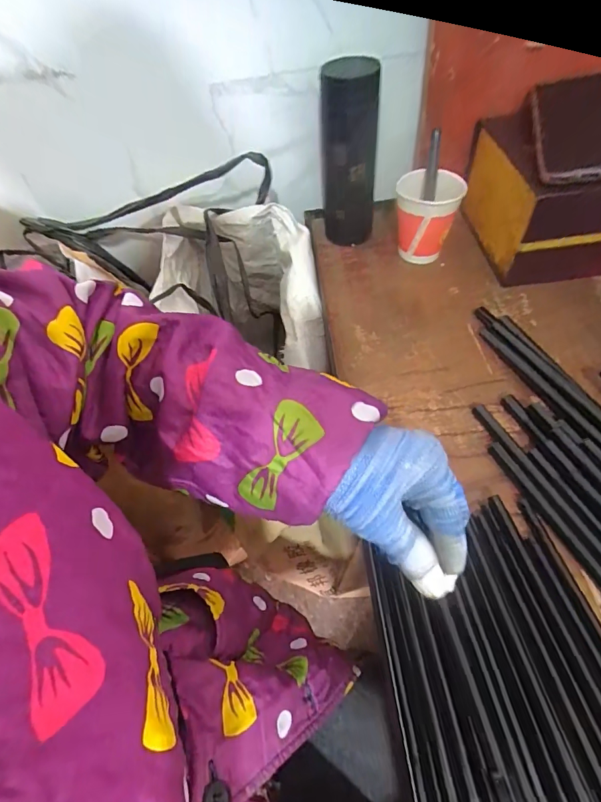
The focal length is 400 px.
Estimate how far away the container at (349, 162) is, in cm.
49.1
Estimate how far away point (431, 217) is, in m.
0.460
